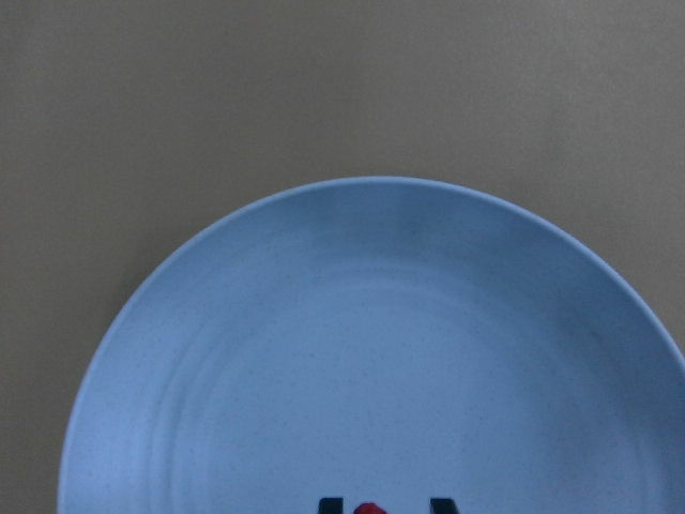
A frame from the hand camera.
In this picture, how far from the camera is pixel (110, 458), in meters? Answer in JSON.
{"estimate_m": 0.179}
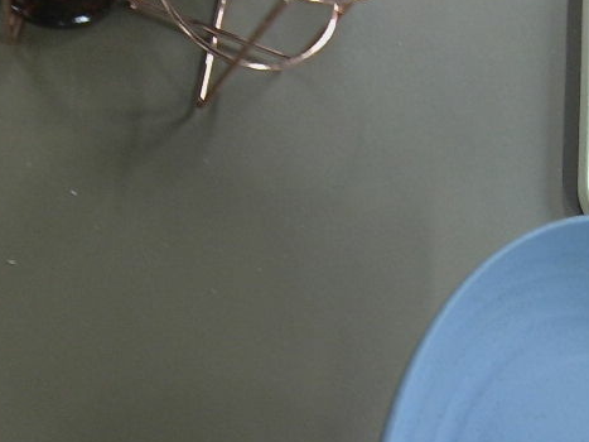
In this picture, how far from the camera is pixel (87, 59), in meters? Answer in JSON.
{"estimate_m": 0.290}
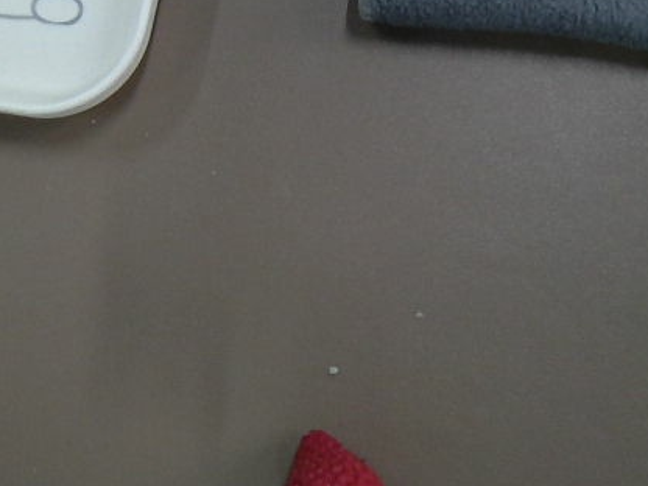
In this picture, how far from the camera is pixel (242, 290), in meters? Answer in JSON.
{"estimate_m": 0.231}
